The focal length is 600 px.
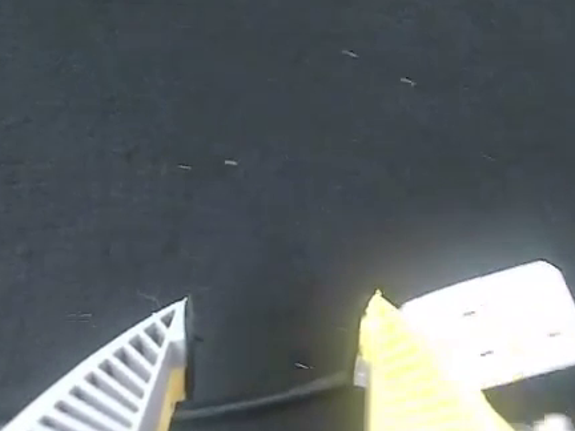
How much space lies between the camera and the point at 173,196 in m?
0.198

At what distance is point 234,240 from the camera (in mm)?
196

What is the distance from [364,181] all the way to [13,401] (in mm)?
130

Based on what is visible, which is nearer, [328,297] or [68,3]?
[328,297]

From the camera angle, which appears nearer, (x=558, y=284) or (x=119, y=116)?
(x=558, y=284)

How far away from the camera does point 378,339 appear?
112mm

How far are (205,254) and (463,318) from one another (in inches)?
3.16

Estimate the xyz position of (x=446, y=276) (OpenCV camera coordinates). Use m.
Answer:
(0.052, 0.020, 0.203)

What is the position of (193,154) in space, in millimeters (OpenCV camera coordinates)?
(-32, -21, 205)

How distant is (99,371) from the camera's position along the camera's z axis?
0.319 ft

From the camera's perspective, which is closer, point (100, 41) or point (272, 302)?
point (272, 302)

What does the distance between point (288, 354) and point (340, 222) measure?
48mm

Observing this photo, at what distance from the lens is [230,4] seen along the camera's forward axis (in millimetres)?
236

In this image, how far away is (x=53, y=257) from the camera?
7.20 inches

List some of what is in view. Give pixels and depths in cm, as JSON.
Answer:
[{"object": "black lead", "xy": [256, 399], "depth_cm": 17.6}]

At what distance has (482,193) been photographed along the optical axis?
0.718 feet

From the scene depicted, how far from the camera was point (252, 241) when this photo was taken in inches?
7.73

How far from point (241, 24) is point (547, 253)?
0.452 ft
